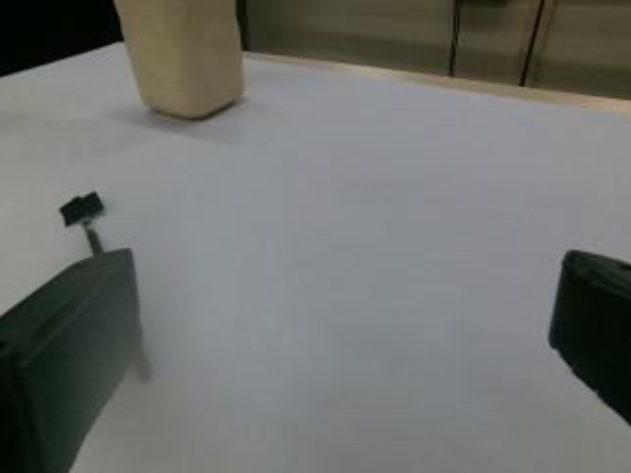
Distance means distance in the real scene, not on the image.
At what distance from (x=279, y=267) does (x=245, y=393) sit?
0.243 feet

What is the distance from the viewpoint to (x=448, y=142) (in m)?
0.330

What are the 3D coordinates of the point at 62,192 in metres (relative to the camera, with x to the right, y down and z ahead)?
(-0.177, -0.031, 0.293)

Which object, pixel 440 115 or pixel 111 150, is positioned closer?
pixel 111 150

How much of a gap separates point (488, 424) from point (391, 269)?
8.6cm

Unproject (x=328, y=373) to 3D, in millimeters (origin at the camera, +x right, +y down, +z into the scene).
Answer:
(5, 55, 170)

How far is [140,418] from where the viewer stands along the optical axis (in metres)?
0.157

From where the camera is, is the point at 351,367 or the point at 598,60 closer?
the point at 351,367

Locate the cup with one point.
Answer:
(180, 54)

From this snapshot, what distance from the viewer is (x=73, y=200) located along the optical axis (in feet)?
0.902

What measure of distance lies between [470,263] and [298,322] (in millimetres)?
93

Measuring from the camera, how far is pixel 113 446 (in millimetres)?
149

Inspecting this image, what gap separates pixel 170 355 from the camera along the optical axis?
0.589ft

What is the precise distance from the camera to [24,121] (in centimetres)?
40.6

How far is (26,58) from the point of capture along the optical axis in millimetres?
767

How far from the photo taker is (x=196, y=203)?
0.900 feet

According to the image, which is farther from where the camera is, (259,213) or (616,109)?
(616,109)

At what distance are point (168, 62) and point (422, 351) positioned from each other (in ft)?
1.012
